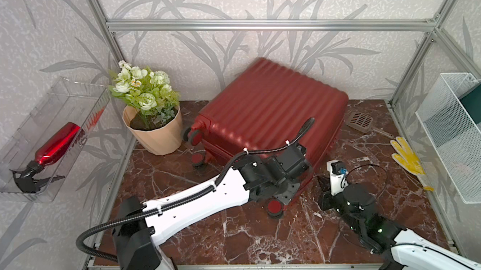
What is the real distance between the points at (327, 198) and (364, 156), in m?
0.40
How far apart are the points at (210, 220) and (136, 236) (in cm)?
50.1
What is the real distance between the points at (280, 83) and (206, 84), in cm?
39.3
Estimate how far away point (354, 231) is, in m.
0.66
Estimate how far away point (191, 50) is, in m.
1.07
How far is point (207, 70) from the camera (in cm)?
115.0
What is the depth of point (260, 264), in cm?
80.0
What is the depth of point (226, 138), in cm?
82.3
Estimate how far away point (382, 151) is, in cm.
105.8
